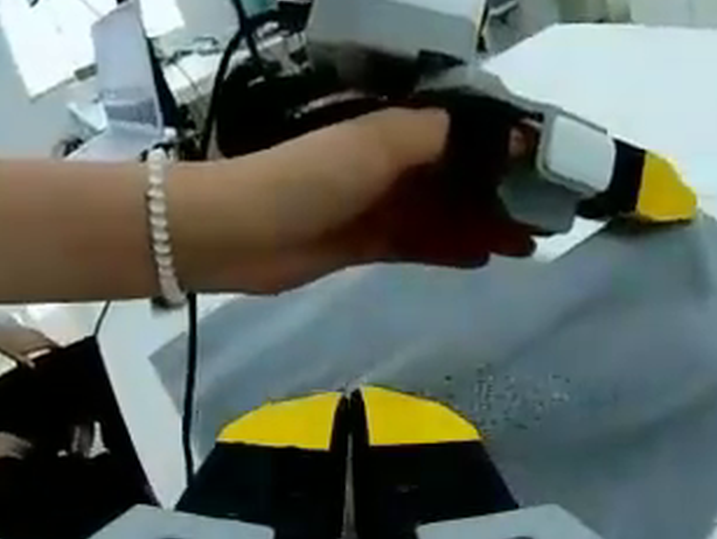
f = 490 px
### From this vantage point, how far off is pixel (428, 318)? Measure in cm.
44.1cm

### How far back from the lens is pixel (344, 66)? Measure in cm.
17.4cm

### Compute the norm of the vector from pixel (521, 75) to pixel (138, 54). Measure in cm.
70.0cm

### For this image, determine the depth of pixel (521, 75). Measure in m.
0.845m

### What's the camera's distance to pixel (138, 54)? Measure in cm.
71.8cm

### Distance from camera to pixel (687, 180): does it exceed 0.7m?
no

